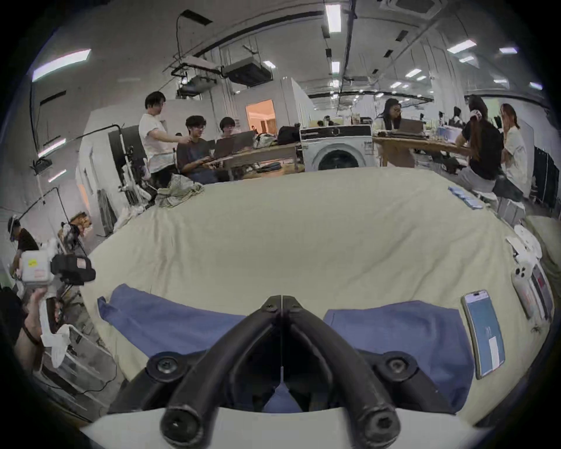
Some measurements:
- Is point [421, 188] or point [411, 138] the nearer one? Tell me briefly.
- The closer one is point [421, 188].
- Is point [300, 260] or point [183, 335] the nearer one? Tell me briefly.
- The closer one is point [183, 335].
- Is point [261, 84] or point [373, 318] the nearer one? Tell me briefly.
- The closer one is point [373, 318].
- Camera-to-point [192, 324] range? Tell me briefly.
- Estimated at 20.1 centimetres.
- For the log: distance between point [261, 84] and point [411, 138]? Tell me briefly.
- That's roughly 606.6 centimetres.
